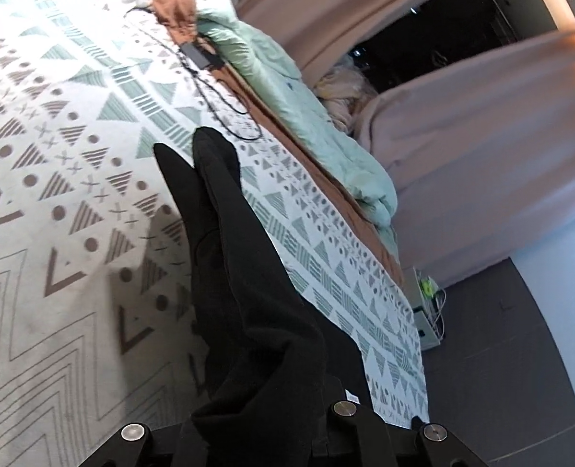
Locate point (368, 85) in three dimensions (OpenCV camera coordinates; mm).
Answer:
(465, -873, 1519)

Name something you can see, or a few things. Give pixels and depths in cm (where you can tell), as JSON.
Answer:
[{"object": "dark floor", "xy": [520, 396], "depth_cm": 106.7}, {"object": "power strip", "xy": [426, 315], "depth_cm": 159.6}, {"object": "large black garment", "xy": [246, 305], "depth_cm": 11.2}, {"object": "mint quilt", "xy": [304, 99], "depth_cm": 123.9}, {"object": "patterned bed cover", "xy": [16, 228]}]

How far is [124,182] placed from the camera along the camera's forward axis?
0.304m

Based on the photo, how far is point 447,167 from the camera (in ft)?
4.932

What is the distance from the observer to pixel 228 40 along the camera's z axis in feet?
2.756

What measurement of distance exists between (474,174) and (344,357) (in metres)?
1.558

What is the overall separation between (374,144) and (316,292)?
3.891 ft

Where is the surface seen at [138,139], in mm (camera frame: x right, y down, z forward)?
(-204, -137, 359)

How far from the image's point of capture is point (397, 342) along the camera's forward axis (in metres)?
0.780

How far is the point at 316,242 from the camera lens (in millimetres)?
667

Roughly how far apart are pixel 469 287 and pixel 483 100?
133.6 centimetres

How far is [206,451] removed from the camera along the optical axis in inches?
2.17

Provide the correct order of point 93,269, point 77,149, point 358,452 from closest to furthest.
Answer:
point 358,452, point 93,269, point 77,149

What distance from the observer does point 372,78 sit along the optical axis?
5.526ft

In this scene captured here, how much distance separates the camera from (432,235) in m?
1.733

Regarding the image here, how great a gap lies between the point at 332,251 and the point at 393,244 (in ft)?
2.949

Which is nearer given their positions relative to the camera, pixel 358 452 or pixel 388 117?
pixel 358 452

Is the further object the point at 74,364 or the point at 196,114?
the point at 196,114
